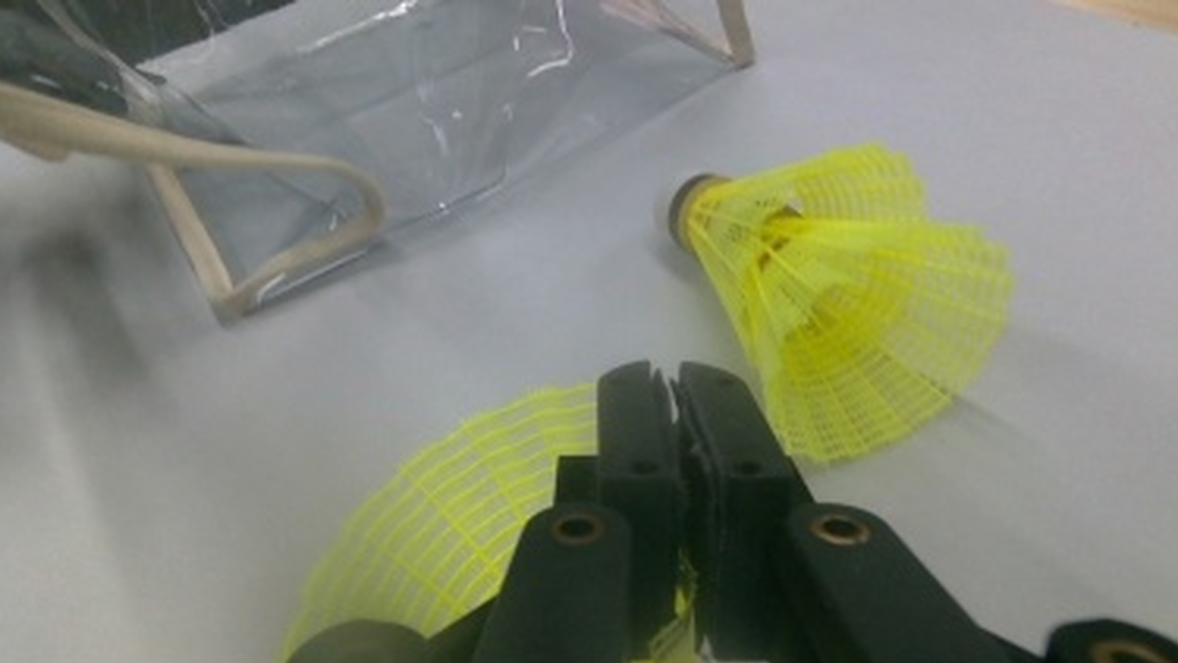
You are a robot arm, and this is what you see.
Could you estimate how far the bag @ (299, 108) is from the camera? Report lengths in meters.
I'd say 0.338 m.
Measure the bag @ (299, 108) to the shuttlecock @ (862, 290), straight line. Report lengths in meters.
roughly 0.290 m
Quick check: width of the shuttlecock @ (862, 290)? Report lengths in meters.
0.056 m or so.
